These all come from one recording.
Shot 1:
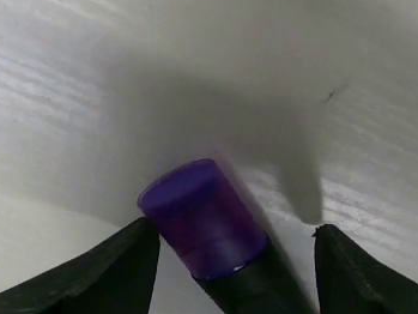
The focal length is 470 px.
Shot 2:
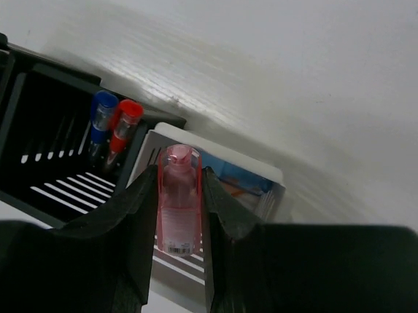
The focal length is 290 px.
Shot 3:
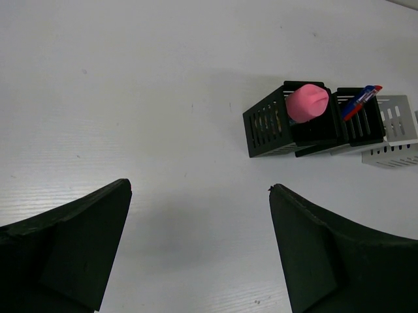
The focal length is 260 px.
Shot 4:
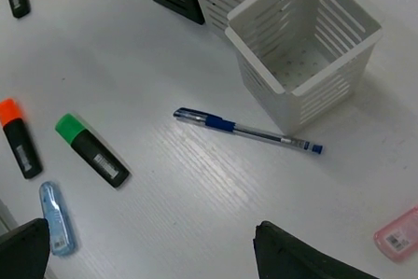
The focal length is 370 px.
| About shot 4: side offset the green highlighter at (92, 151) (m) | 0.074 to the left |
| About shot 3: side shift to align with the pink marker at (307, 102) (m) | 0.121 to the right |
